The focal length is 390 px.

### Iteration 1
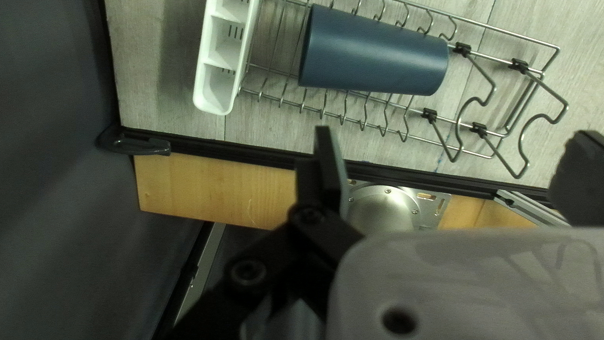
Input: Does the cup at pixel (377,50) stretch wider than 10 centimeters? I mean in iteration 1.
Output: nope
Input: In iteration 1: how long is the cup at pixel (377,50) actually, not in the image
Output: 15.3 centimeters

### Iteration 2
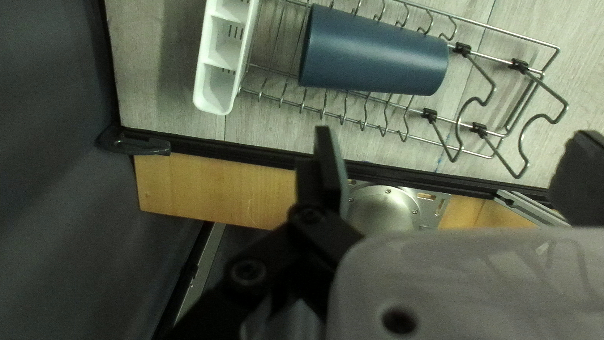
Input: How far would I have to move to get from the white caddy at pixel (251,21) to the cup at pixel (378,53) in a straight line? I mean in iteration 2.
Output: 13.5 centimeters
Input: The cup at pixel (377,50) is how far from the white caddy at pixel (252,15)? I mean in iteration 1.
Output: 13.2 centimeters
